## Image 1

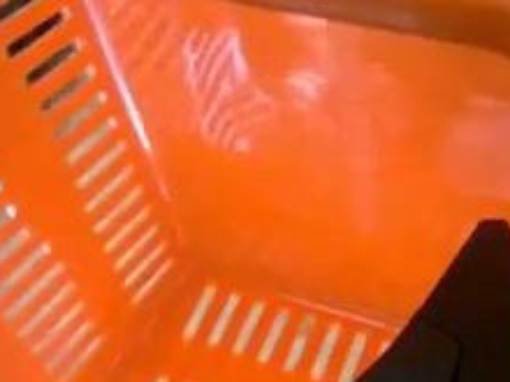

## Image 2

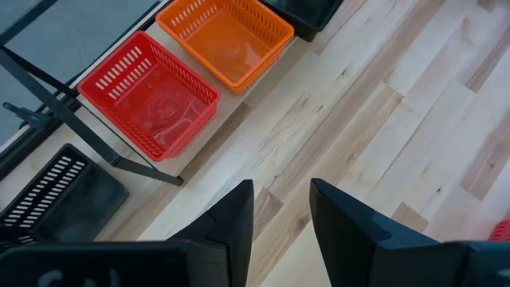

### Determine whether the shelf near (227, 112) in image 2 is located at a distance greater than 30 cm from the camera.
Yep

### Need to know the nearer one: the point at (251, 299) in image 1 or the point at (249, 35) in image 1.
The point at (249, 35) in image 1 is nearer the lens.

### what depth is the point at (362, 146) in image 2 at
40.5 cm from the camera.

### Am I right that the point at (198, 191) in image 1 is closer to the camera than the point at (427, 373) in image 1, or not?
Nope

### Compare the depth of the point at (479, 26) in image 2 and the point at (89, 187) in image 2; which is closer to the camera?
The point at (89, 187) in image 2, I think.

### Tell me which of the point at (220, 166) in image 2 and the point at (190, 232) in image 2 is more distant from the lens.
the point at (220, 166) in image 2

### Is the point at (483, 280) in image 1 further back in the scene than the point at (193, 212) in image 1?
Nope

